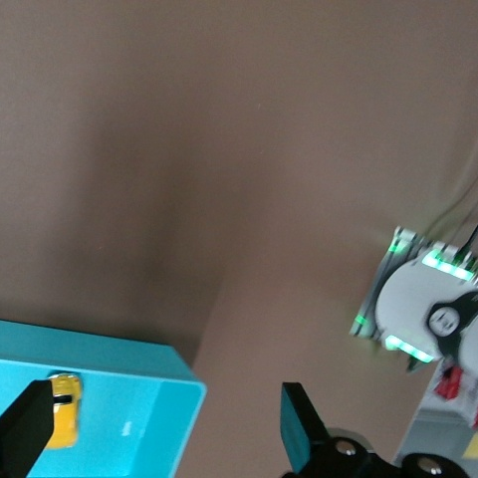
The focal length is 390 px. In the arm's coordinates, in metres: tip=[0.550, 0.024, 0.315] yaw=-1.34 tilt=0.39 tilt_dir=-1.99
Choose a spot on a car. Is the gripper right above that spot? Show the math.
Car: at (67, 385)
Going straight down, the gripper lands at: (98, 215)
Offset right in the image ≈ -0.062 m
Offset up in the image ≈ -0.208 m
Image right, in the arm's axes = (cos(yaw), sin(yaw)) = (cos(-1.34), sin(-1.34)) = (0.229, -0.973)
Image up, in the arm's axes = (-sin(yaw), cos(yaw)) = (0.973, 0.229)
Move = offset right * image right + offset up * image up = -0.062 * (0.229, -0.973) + (-0.208) * (0.973, 0.229) = (-0.217, 0.013) m
Goal = tip + move = (0.550, 0.024) + (-0.217, 0.013) = (0.333, 0.037) m
Distance to move = sqrt((-0.217)^2 + 0.013^2) = 0.217 m
Lined up (within 0.02 m)? 0.217 >= 0.02, so no
